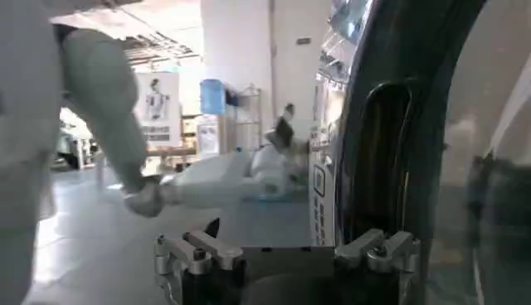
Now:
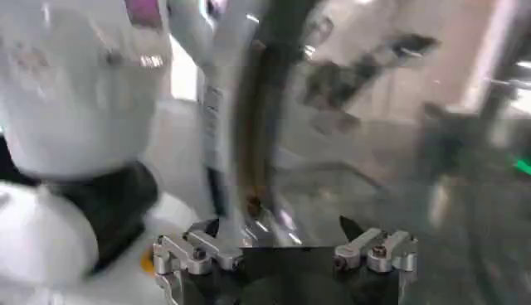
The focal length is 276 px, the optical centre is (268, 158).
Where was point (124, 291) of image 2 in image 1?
out of view
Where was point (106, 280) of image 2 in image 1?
out of view
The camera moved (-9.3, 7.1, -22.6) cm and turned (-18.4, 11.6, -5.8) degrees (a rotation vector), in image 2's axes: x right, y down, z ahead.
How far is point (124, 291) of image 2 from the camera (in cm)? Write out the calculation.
Same point in image 1: out of view, so can't triangulate
Depth ≈ 44.8 cm
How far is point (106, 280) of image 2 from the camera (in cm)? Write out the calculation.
Same point in image 1: out of view, so can't triangulate
Depth ≈ 46.0 cm
